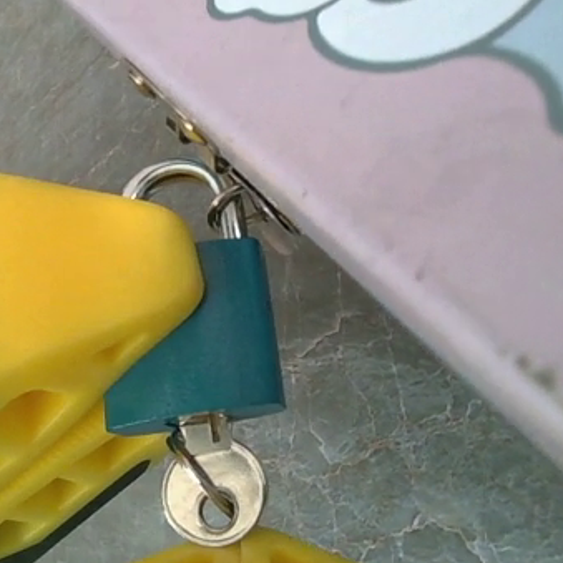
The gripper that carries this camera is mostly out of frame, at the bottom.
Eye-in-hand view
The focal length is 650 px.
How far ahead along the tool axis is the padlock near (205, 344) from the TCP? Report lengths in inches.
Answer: Approx. 0.3 inches.
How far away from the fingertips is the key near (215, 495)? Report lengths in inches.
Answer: Approx. 0.5 inches.
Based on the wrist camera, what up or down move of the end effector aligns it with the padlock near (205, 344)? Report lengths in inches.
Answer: Up by 1.2 inches.
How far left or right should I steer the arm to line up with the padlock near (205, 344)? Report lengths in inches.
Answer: Left by 0.2 inches.
